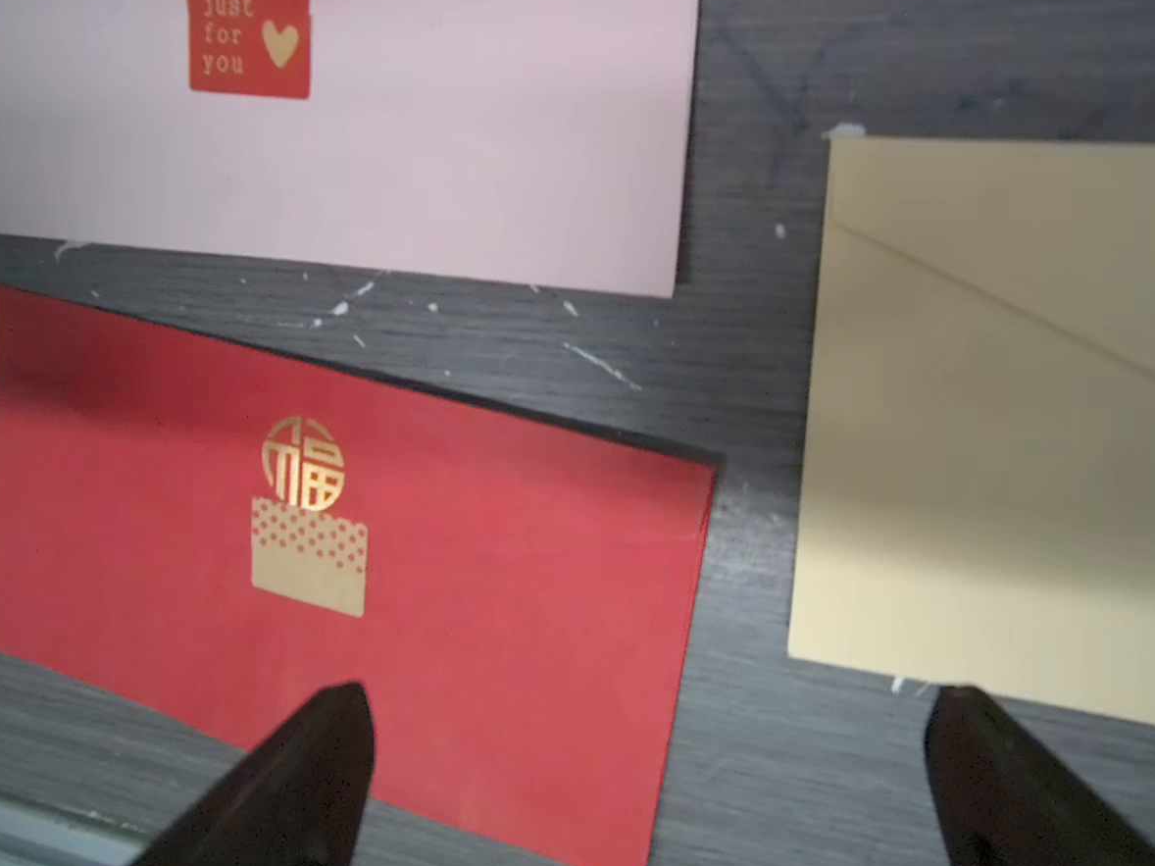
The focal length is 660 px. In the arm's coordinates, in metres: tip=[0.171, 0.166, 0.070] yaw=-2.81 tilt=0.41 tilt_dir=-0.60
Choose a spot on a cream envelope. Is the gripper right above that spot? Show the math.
Cream envelope: pixel (1117, 343)
Where the gripper would land: (740, 533)
Offset right in the picture ≈ 0.076 m
Offset up in the picture ≈ 0.045 m
Picture right, in the arm's axes = (cos(yaw), sin(yaw)) = (cos(-2.81), sin(-2.81)) = (-0.946, -0.326)
Picture up, in the arm's axes = (-sin(yaw), cos(yaw)) = (0.326, -0.946)
Move = offset right × picture right + offset up × picture up = 0.076 × (-0.946, -0.326) + 0.045 × (0.326, -0.946) = (-0.057, -0.067) m
New position = tip + move = (0.171, 0.166) + (-0.057, -0.067) = (0.114, 0.099) m
Distance to move = √((-0.057)² + (-0.067)²) = 0.088 m
Lined up (within 0.02 m)? 0.088 ≥ 0.02, so no
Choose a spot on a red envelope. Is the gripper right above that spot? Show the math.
Red envelope: pixel (208, 478)
Where the gripper would land: (740, 533)
Offset right in the picture ≈ -0.152 m
Offset up in the picture ≈ 0.001 m
Picture right, in the arm's axes = (cos(yaw), sin(yaw)) = (cos(-2.81), sin(-2.81)) = (-0.946, -0.326)
Picture up, in the arm's axes = (-sin(yaw), cos(yaw)) = (0.326, -0.946)
Move = offset right × picture right + offset up × picture up = -0.152 × (-0.946, -0.326) + 0.001 × (0.326, -0.946) = (0.144, 0.049) m
New position = tip + move = (0.171, 0.166) + (0.144, 0.049) = (0.315, 0.215) m
Distance to move = √(0.144² + 0.049²) = 0.152 m
Lined up (within 0.02 m)? 0.152 ≥ 0.02, so no
